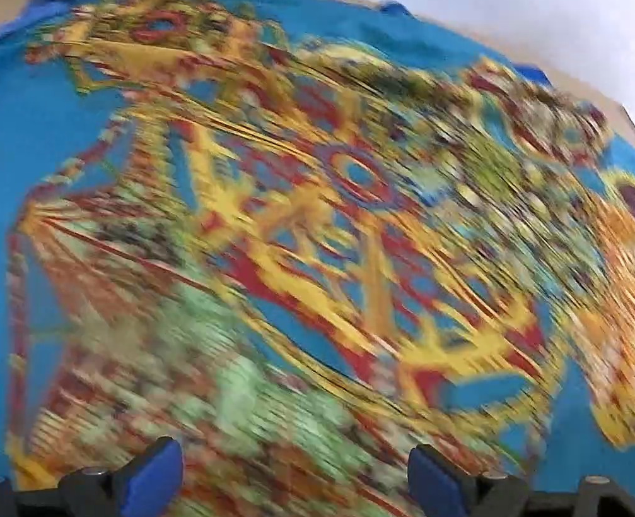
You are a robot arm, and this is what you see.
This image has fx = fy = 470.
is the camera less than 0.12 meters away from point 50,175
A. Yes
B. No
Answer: B
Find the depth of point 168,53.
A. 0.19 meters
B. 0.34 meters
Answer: B
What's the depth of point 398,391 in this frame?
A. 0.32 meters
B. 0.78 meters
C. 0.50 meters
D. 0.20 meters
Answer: D
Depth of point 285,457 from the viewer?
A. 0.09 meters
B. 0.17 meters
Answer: B
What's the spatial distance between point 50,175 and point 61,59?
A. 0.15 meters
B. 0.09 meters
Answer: A
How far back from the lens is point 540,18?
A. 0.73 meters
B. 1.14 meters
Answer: A
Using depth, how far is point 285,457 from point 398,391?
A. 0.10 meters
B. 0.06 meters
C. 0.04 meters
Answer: B
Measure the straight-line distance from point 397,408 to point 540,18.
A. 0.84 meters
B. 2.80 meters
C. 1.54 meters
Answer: A
